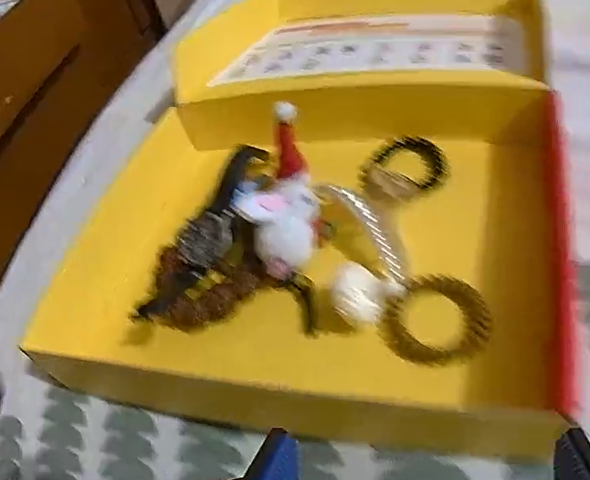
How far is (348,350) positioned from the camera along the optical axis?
0.881 ft

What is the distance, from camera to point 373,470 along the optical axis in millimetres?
226

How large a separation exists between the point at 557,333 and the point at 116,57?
167.7cm

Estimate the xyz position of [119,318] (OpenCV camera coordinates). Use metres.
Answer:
(-0.133, 0.053, 0.351)

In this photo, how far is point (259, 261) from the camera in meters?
0.32

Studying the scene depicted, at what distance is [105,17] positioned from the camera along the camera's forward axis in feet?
4.76

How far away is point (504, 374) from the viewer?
0.23 m

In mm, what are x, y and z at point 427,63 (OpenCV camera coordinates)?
(101, -147, 379)

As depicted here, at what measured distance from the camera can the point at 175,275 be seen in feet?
1.10

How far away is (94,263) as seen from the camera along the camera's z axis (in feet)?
1.18

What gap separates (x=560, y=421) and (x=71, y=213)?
18.23 inches

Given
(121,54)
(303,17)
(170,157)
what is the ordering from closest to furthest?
(170,157)
(303,17)
(121,54)

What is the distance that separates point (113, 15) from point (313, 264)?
61.43 inches

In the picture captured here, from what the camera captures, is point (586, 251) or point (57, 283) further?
point (57, 283)

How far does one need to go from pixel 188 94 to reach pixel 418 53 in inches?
8.26

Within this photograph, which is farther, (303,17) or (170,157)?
(303,17)

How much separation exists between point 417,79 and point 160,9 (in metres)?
1.55

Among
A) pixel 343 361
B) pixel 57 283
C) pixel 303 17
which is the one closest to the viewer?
pixel 343 361

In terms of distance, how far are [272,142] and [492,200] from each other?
20.3 centimetres

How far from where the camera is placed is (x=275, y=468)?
0.10m

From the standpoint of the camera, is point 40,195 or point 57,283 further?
point 40,195

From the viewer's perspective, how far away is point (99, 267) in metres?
0.36

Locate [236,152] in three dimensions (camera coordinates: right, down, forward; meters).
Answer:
(-0.045, -0.065, 0.364)
